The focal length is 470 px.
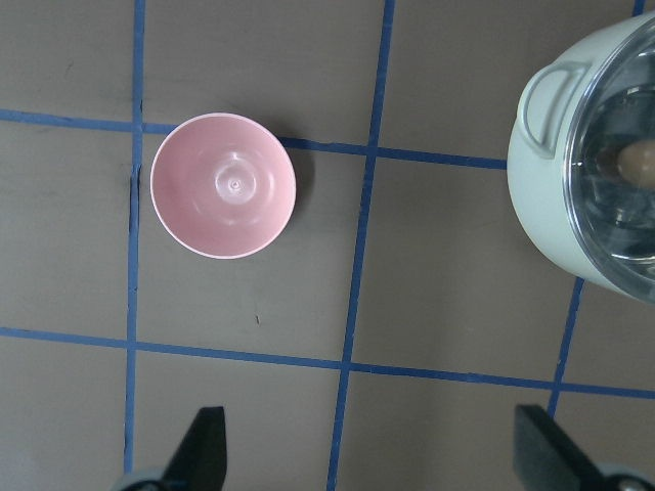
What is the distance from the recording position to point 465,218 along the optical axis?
1.624 feet

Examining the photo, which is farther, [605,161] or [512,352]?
[512,352]

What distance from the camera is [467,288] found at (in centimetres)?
51.0

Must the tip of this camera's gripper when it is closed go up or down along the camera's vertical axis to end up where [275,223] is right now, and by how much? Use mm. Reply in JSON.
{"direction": "up", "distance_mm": 79}

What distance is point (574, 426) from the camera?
54.1 cm

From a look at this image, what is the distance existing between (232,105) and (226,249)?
0.475ft

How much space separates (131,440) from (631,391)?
57.7 cm

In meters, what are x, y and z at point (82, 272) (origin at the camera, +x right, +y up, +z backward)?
(-0.270, -0.030, -0.511)

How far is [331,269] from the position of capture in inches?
19.97

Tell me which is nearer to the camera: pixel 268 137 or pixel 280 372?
pixel 268 137

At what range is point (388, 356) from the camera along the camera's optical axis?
52.7 cm

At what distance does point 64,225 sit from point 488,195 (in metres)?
0.446

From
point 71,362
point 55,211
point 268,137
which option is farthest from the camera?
point 71,362

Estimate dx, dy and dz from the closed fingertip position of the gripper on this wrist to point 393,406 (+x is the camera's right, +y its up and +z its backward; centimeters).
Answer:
(5.8, -12.6, -37.8)

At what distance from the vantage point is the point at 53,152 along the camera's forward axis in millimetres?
485

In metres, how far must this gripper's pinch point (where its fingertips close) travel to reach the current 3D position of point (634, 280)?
0.330

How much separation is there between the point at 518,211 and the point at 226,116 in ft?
0.969

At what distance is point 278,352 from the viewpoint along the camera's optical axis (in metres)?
0.527

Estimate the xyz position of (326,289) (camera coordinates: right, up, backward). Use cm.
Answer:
(-0.5, -4.9, -51.2)

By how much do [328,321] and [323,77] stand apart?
0.256 meters

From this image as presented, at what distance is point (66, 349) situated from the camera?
0.529 metres

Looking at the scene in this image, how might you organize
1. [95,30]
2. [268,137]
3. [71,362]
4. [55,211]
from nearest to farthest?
[268,137] < [95,30] < [55,211] < [71,362]

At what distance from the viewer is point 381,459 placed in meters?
0.552

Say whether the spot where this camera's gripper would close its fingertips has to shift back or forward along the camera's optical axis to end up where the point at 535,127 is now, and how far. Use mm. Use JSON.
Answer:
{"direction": "forward", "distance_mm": 228}

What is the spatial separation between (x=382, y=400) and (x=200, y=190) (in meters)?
0.306

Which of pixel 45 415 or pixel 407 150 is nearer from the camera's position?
pixel 407 150

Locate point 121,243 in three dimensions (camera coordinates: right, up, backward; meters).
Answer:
(-0.224, 0.001, -0.504)
